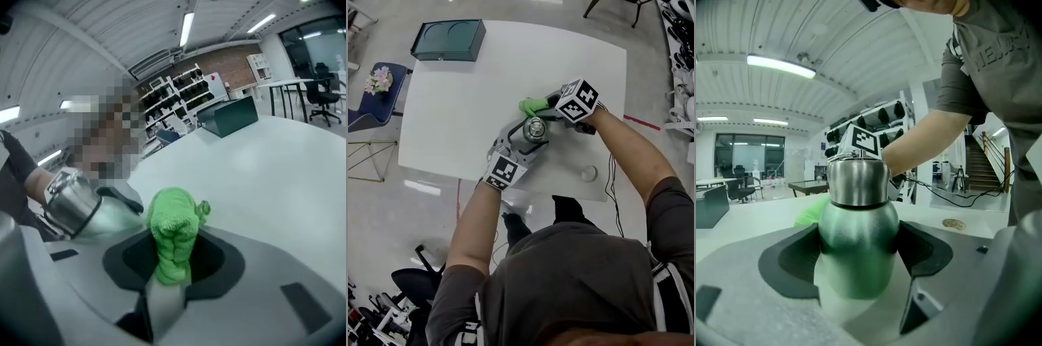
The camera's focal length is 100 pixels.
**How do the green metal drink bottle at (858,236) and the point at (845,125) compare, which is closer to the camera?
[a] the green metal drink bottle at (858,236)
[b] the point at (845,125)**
[a]

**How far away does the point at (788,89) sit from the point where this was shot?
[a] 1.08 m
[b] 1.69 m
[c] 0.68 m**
[b]

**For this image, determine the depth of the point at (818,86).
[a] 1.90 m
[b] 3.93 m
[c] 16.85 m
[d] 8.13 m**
[a]

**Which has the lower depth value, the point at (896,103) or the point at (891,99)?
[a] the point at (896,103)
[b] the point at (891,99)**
[a]

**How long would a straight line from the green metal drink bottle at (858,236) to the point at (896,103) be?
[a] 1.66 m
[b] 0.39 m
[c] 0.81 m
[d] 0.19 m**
[a]

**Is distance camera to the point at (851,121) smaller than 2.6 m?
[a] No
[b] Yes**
[b]

